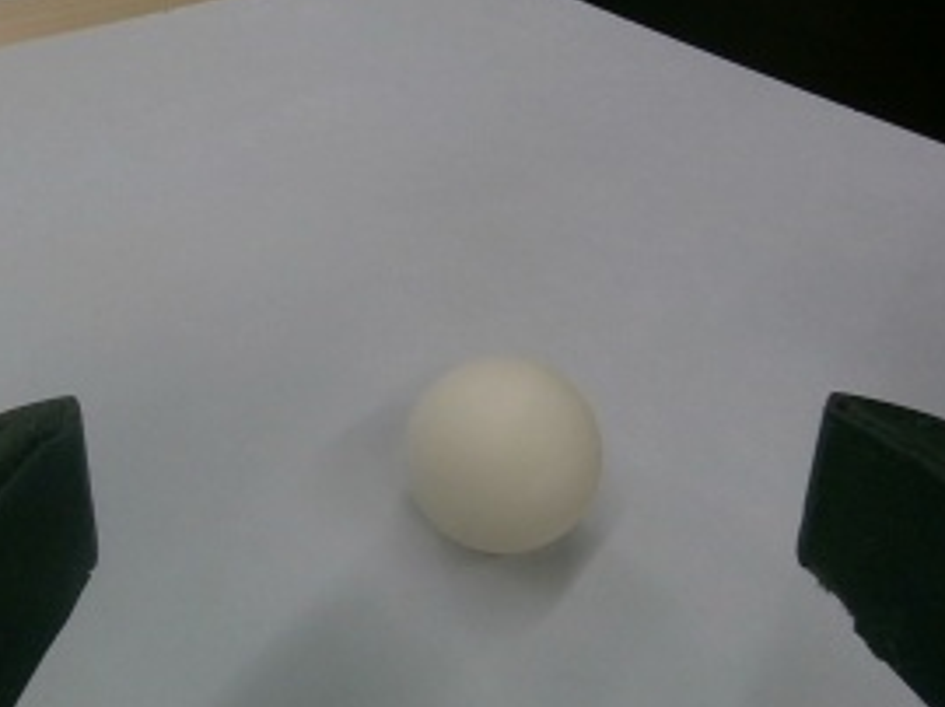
7.3 cm of clearance, enough for the ball?
Yes

Quick one: depth of the ball? Answer in a sentence.
The ball has a depth from the camera of 14.0 cm.

